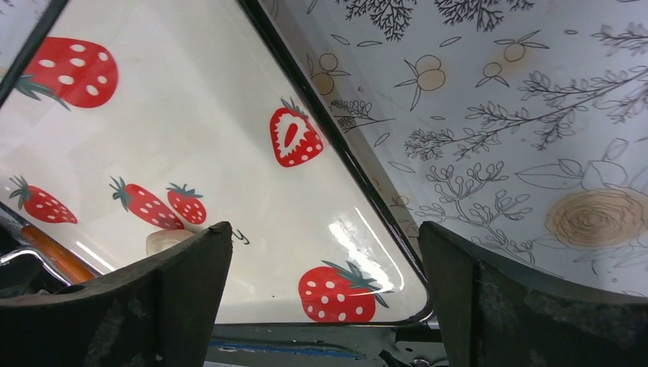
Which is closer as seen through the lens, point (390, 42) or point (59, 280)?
point (390, 42)

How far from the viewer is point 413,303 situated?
0.769 ft

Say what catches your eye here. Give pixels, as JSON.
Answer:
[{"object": "dough", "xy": [163, 240]}]

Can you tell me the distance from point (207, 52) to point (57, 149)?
0.592ft

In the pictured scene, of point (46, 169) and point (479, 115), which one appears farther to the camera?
point (46, 169)

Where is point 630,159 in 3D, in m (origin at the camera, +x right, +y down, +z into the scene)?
(0.121, -0.011, 0.130)

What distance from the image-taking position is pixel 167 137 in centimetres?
20.1

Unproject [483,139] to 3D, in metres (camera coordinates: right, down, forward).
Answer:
(0.068, -0.021, 0.144)

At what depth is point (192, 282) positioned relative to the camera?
0.348 ft

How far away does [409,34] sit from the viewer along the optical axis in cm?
12.5

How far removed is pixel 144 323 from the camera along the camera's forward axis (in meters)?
0.079

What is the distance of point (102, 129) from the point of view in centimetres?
21.6

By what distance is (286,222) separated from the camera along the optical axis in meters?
0.221

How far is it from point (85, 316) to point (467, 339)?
0.098 metres

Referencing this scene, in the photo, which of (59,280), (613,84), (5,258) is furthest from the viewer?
(59,280)

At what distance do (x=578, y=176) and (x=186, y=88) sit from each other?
190mm

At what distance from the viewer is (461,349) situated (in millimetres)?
103

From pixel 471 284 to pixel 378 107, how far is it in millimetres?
86
